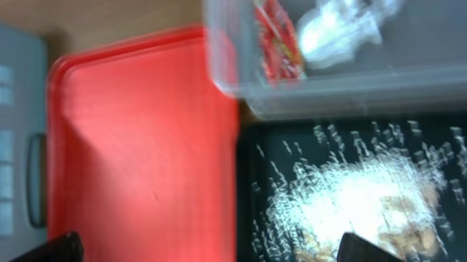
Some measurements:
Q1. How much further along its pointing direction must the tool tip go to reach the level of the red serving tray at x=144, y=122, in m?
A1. 0.270 m

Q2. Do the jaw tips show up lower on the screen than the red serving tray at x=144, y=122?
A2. yes

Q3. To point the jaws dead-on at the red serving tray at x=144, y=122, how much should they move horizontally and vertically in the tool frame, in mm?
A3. 91 mm to the left, 49 mm down

